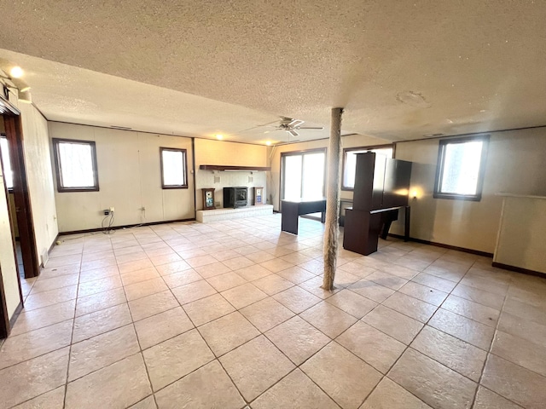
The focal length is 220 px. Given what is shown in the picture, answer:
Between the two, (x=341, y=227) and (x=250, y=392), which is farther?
(x=341, y=227)

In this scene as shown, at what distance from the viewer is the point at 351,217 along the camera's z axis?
4207mm

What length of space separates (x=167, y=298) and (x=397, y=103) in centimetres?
346

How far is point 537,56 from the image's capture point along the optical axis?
4.92ft

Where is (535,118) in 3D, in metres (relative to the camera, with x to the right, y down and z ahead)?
(3.60, -1.19, 3.02)

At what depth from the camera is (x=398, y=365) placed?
5.58 feet

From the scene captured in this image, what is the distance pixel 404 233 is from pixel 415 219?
39 centimetres

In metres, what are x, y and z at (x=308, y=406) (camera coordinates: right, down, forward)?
(0.22, 1.26, 1.38)

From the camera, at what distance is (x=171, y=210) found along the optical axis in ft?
21.1

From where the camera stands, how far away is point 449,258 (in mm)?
3961

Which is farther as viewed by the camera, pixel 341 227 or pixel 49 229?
pixel 341 227

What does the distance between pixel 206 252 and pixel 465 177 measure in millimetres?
5168

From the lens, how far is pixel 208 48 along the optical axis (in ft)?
4.68

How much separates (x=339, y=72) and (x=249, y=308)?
94.4 inches

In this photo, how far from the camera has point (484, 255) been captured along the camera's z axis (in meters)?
4.10

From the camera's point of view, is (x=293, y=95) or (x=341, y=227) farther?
(x=341, y=227)

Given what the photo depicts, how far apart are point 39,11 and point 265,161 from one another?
24.0 ft

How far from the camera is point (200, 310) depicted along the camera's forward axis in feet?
7.65

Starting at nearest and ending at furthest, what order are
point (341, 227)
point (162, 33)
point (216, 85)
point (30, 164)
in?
1. point (162, 33)
2. point (216, 85)
3. point (30, 164)
4. point (341, 227)

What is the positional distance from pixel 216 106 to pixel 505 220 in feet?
16.2

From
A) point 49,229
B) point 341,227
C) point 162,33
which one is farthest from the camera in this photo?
point 341,227

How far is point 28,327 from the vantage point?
203 centimetres

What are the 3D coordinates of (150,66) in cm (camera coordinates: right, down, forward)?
(-92, -104, 166)
